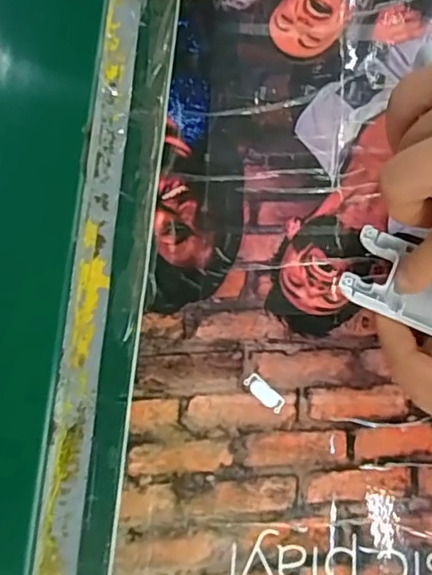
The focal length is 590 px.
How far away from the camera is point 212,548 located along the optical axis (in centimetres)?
30.3

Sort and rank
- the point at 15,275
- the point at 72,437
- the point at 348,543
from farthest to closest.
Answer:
1. the point at 15,275
2. the point at 72,437
3. the point at 348,543

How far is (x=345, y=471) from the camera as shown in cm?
30.3

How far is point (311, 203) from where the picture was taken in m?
0.331

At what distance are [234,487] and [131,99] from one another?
227 mm

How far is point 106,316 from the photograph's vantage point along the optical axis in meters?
0.336

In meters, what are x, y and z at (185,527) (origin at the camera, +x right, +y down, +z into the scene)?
(-0.013, 0.113, 0.307)

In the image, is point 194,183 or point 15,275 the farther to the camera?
point 15,275

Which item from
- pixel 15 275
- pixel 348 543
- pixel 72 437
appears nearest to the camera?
pixel 348 543

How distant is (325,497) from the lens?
30.1cm

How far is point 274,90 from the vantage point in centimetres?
34.8

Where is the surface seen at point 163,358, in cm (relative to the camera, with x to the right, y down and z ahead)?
(-2.6, 3.5, 32.4)

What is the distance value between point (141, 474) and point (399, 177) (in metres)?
0.192

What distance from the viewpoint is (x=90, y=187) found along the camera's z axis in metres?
0.356

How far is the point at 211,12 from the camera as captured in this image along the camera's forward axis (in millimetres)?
364

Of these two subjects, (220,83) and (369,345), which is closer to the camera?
(369,345)

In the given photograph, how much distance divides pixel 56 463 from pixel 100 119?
0.639 ft

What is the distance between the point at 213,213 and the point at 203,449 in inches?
4.91

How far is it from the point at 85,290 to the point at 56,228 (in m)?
0.456

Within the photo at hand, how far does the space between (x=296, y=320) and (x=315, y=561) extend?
0.114 meters

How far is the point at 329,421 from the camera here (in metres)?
0.308

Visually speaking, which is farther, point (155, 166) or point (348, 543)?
point (155, 166)

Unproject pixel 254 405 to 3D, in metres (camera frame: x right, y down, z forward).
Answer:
(0.021, 0.058, 0.314)
